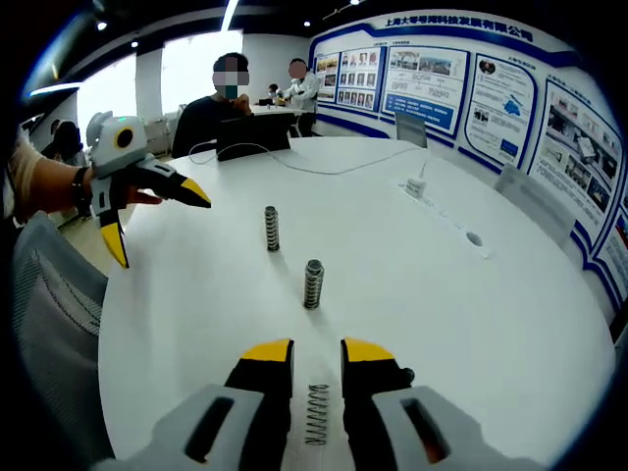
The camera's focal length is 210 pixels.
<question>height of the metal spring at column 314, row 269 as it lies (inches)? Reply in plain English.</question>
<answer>Its top is 2.3 inches up.</answer>
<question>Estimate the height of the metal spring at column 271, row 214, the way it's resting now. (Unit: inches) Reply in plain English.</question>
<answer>It's 2.3 inches tall.</answer>
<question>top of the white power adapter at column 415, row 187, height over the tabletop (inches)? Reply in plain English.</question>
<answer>Its top is 1.6 inches up.</answer>
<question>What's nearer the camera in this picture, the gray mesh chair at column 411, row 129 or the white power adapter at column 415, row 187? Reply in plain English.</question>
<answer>The white power adapter is in front.</answer>
